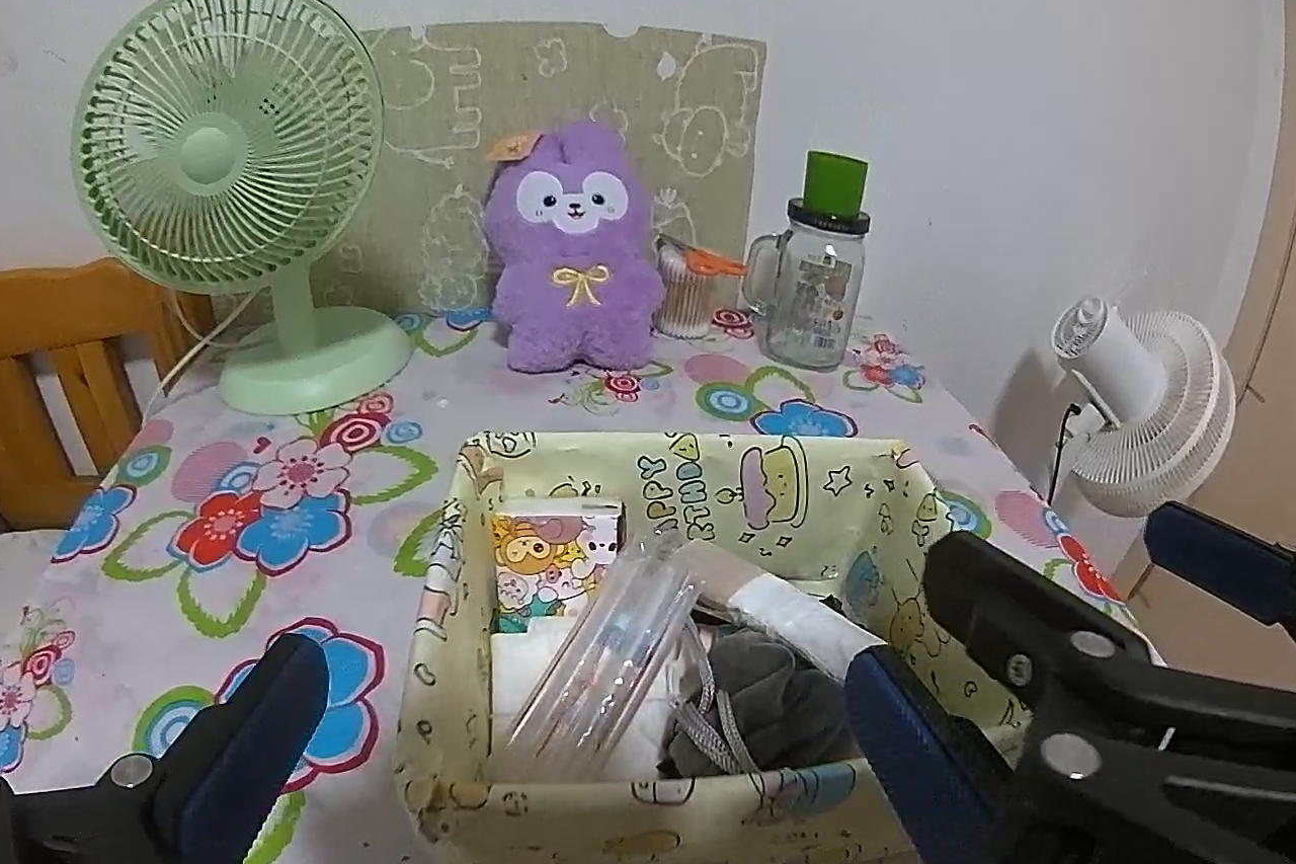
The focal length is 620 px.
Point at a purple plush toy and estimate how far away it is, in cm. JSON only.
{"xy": [567, 213], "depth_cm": 46.8}
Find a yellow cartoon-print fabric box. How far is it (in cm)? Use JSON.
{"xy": [826, 515], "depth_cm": 26.9}
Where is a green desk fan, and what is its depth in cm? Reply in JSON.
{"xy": [230, 122], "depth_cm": 27.9}
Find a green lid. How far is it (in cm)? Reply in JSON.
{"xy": [837, 181], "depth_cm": 43.2}
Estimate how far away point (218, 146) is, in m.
0.28
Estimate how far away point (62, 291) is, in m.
0.48
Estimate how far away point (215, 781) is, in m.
0.07
